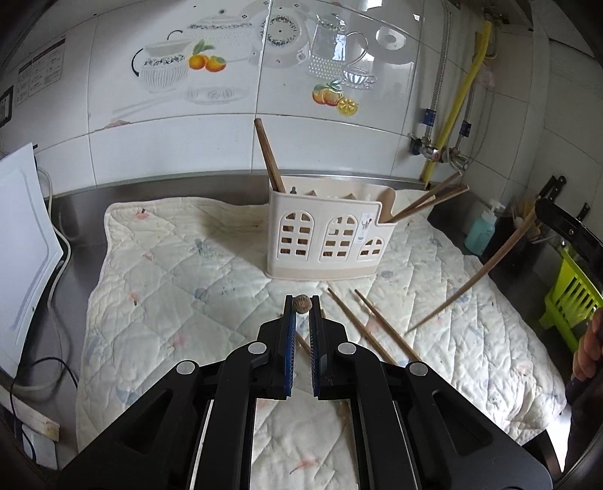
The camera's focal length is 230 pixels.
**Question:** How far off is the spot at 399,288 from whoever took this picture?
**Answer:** About 37.1cm.

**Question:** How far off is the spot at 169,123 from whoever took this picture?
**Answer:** About 31.1cm.

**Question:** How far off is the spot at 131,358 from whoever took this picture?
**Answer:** About 19.6cm.

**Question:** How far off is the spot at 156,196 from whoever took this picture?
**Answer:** About 35.6cm.

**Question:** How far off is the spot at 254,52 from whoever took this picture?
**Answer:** About 28.5cm.

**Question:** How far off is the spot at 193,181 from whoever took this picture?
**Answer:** About 36.7cm.

